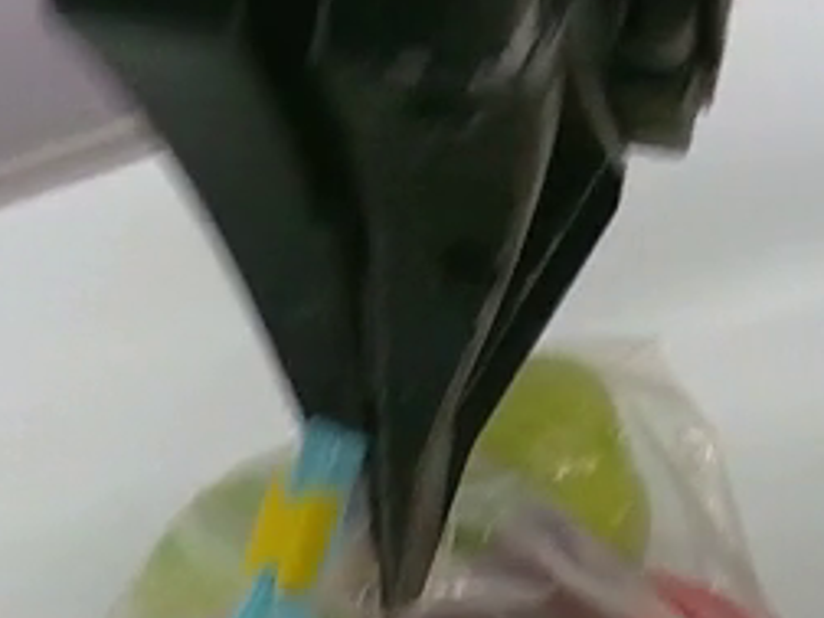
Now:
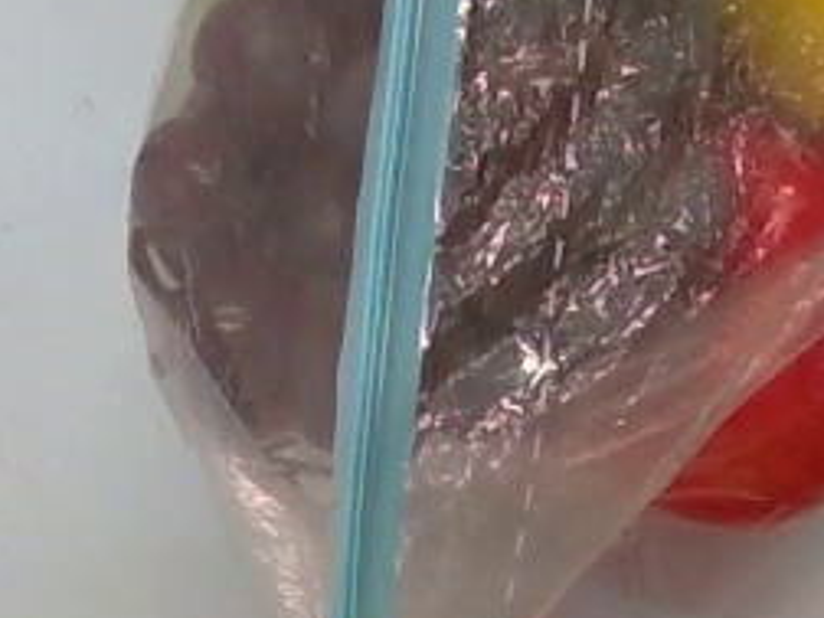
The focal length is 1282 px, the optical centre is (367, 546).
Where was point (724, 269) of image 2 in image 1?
out of view
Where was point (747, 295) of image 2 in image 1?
out of view
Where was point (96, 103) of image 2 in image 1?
[102, 610]
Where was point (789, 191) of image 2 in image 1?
out of view
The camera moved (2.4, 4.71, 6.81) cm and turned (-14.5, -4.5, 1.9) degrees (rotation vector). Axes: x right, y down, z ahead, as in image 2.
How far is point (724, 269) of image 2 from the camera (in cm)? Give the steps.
In image 1: out of view, so can't triangulate
Depth by eye ~ 19.1 cm
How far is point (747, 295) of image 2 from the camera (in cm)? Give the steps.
In image 1: out of view, so can't triangulate
Depth by eye ~ 19.3 cm
